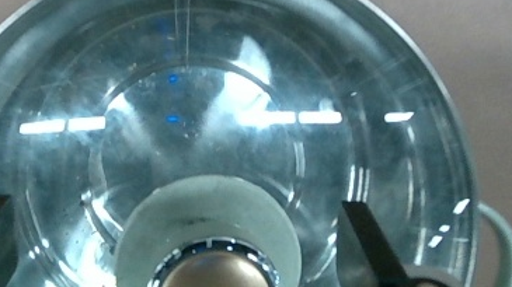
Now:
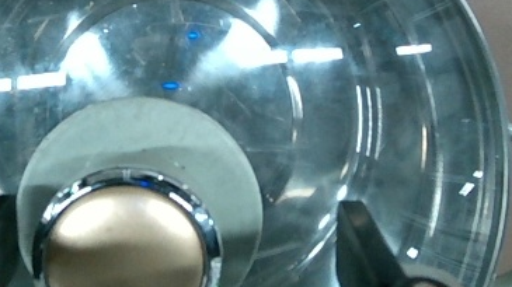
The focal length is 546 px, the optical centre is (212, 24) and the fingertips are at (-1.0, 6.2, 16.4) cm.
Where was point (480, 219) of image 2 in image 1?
[455, 261]
